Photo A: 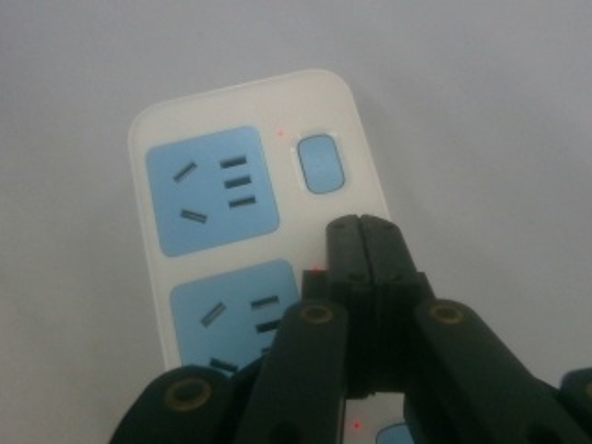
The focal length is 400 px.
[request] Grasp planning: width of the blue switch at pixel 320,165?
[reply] roughly 1 centimetre
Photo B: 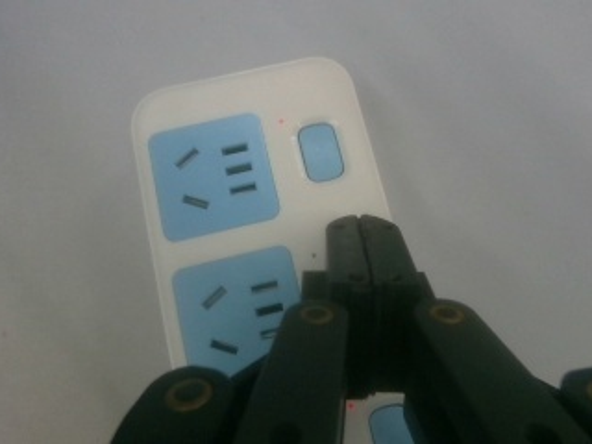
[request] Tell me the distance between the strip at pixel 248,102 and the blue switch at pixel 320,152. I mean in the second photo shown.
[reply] That's roughly 3 centimetres.
